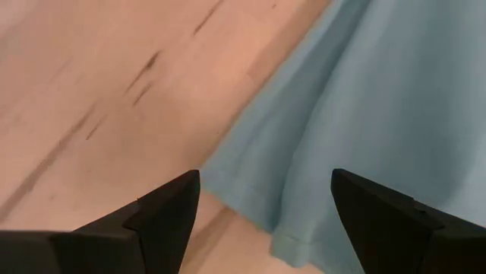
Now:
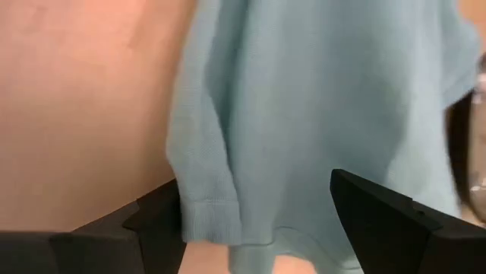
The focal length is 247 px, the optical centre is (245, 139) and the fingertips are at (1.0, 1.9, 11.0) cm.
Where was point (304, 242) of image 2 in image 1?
[338, 263]
